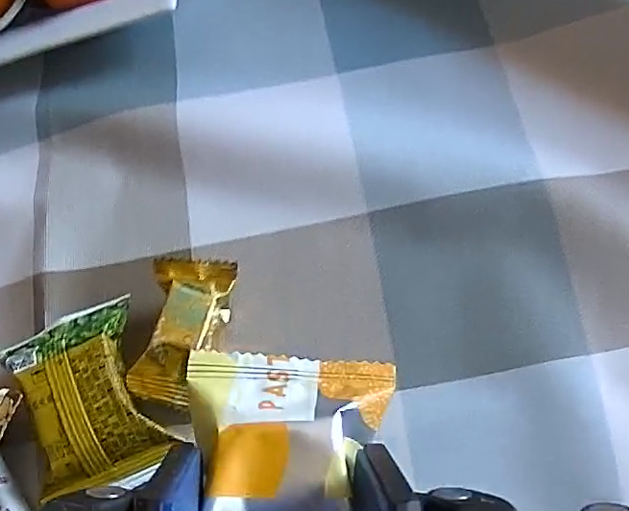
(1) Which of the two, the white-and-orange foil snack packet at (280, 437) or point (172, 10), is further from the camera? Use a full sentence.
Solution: Checking the white-and-orange foil snack packet at (280, 437) against point (172, 10), the farther from the camera turns out to be point (172, 10).
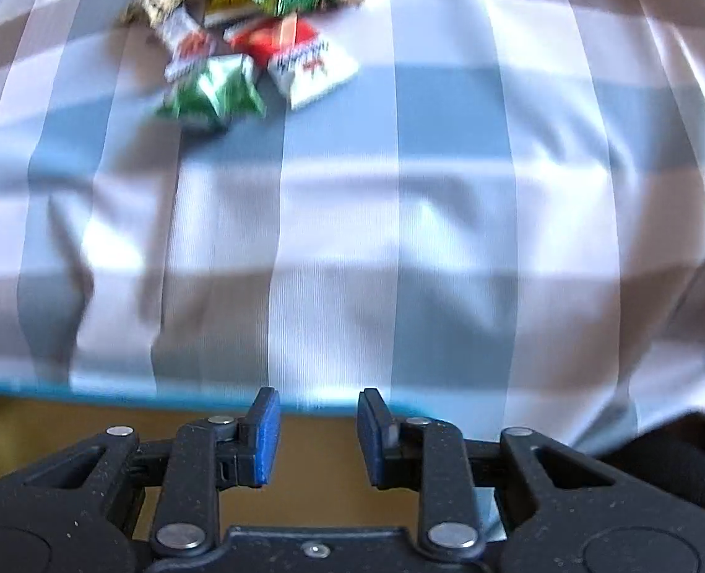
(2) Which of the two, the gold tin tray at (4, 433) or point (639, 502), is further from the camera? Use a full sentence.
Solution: Checking the gold tin tray at (4, 433) against point (639, 502), the farther from the camera turns out to be the gold tin tray at (4, 433).
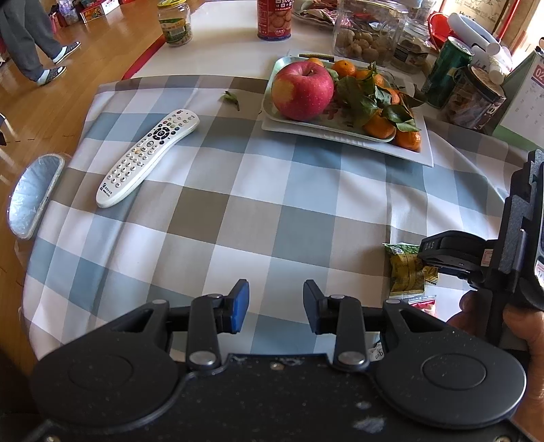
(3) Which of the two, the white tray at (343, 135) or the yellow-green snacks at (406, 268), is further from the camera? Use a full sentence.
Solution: Checking the white tray at (343, 135) against the yellow-green snacks at (406, 268), the farther from the camera turns out to be the white tray.
